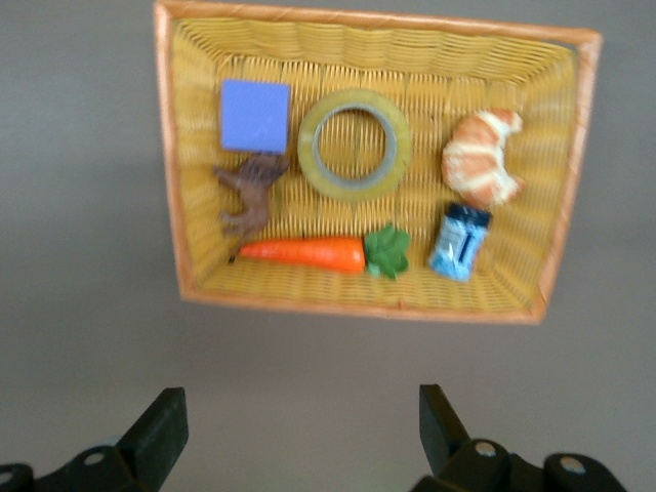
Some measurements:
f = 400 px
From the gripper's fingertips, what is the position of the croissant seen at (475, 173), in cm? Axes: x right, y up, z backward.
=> (15.5, 13.3, -23.1)
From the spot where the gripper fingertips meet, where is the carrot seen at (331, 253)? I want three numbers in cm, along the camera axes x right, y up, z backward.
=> (1.2, 5.3, -27.4)
